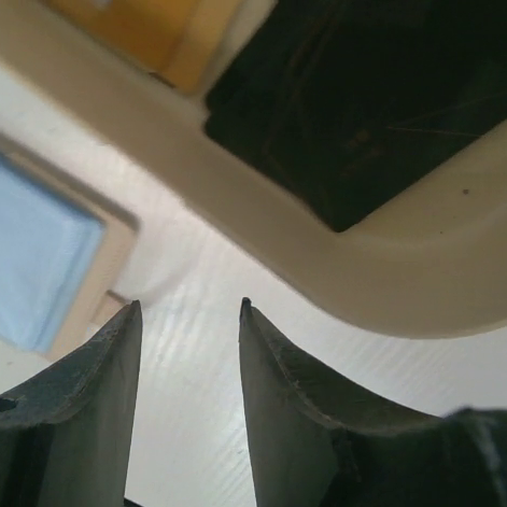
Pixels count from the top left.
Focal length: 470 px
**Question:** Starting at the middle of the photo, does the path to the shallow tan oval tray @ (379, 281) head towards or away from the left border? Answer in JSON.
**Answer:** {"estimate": "away from"}

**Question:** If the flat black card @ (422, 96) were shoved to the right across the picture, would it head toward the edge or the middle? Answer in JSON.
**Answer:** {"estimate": "the edge"}

